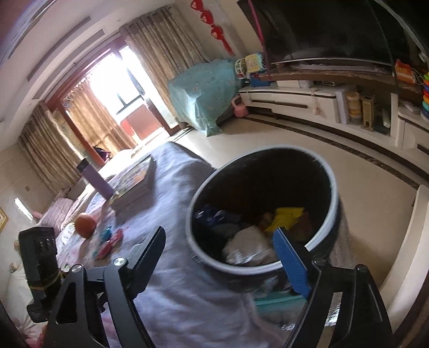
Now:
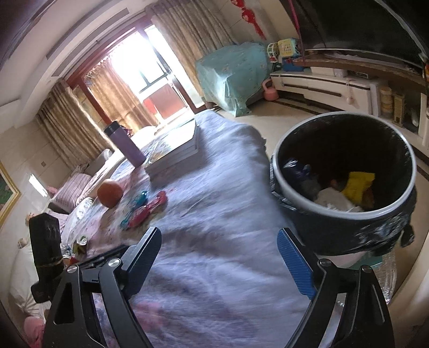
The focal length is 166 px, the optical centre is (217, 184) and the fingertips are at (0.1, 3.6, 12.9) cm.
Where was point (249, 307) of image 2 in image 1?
[163, 324]
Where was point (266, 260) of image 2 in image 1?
[176, 292]
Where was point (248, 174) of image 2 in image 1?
[173, 220]
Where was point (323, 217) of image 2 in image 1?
[217, 271]
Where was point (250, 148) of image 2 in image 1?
[184, 190]
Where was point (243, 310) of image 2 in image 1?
[160, 326]
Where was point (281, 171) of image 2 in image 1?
[192, 222]
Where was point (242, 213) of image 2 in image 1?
[165, 254]
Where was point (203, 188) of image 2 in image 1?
[144, 229]
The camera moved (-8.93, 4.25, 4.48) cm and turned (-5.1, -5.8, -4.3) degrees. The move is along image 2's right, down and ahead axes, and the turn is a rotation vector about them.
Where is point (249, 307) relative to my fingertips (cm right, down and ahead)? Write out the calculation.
Match in image 1: (163, 324)
Lens distortion: too large to triangulate
Depth by eye ≈ 11.5 cm
Right of the camera ≈ 2.8 cm
Down from the camera ≈ 10.9 cm
Offset = (right, down, depth) - fingertips = (2.8, 10.9, 11.5) - (0.1, 3.6, 12.9) = (2.7, 7.3, -1.4) cm
Between the fingers? no
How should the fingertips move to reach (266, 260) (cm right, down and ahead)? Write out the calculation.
Match in image 1: (176, 292)
Lens distortion: too large to triangulate
Depth by eye ≈ 14.2 cm
Right of the camera ≈ 4.7 cm
Down from the camera ≈ 7.3 cm
Offset = (right, down, depth) - fingertips = (4.7, 7.3, 14.2) - (0.1, 3.6, 12.9) = (4.6, 3.7, 1.3) cm
Between the fingers? no
